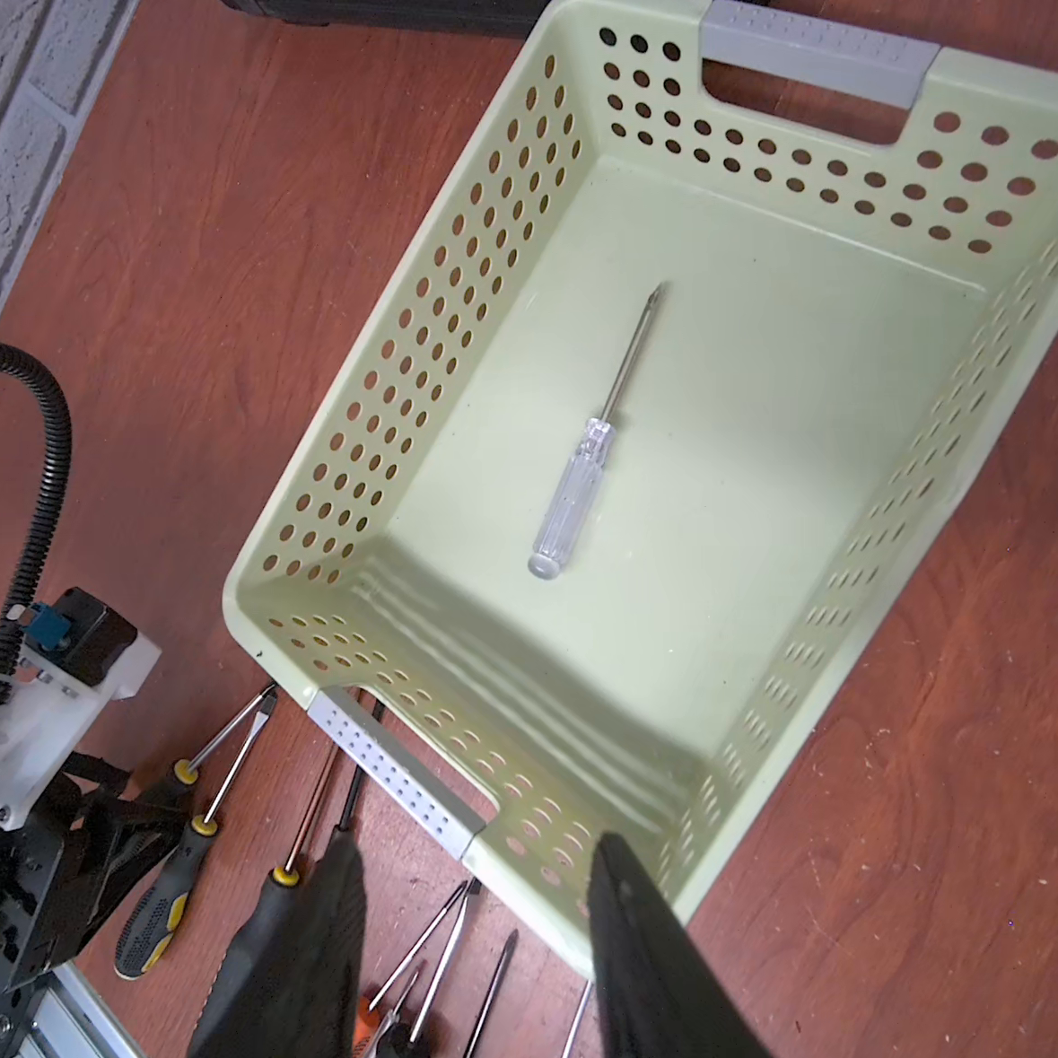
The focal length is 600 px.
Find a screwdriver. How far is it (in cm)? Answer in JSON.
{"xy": [573, 499], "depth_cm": 28.9}
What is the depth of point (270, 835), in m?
0.336
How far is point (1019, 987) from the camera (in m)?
0.217
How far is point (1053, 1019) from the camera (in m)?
0.213
